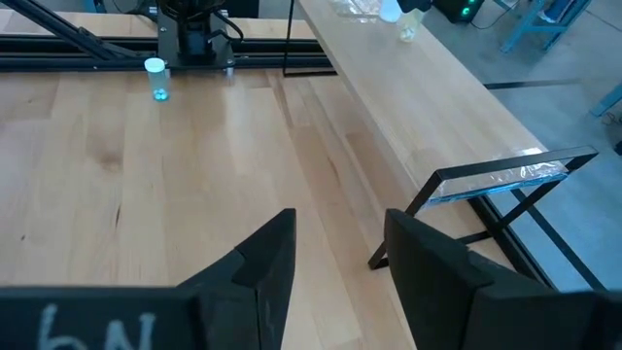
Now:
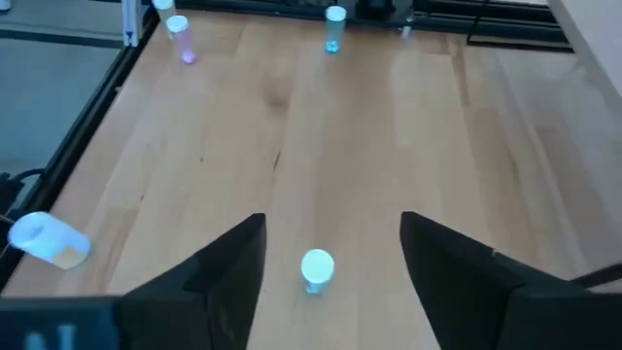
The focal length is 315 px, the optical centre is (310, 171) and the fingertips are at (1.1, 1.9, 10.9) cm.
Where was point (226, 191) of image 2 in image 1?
[60, 262]
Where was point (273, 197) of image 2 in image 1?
[119, 252]
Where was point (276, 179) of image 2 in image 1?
[119, 234]
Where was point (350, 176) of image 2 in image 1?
[198, 212]
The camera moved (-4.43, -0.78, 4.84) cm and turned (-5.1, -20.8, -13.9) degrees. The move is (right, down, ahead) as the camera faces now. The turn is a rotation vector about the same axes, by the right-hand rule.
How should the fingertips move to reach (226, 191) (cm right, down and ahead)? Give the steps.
In image 1: (60, 262)
Lens distortion: small, but the parallax is too slight for a reliable depth
Estimated depth ≈ 35.4 cm
Right of the camera = (x - centre x) * depth / focal length = (226 - 310) * 35.4 / 315 = -9.4 cm
Down from the camera = (y - centre y) * depth / focal length = (191 - 171) * 35.4 / 315 = 2.2 cm
From the fingertips = (right, down, depth) - fingertips = (-9.4, 2.2, 35.4) - (1.1, 1.9, 10.9) = (-10.5, 0.3, 24.5) cm
Between the fingers? no
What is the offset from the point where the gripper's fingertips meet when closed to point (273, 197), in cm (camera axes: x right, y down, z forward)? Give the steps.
In image 1: (119, 252)
Lens distortion: small, but the parallax is too slight for a reliable depth
Estimated depth ≈ 35.1 cm
Right of the camera = (x - centre x) * depth / focal length = (273 - 310) * 35.1 / 315 = -4.1 cm
Down from the camera = (y - centre y) * depth / focal length = (197 - 171) * 35.1 / 315 = 2.9 cm
From the fingertips = (right, down, depth) - fingertips = (-4.1, 2.9, 35.1) - (1.1, 1.9, 10.9) = (-5.2, 1.0, 24.2) cm
Between the fingers? no
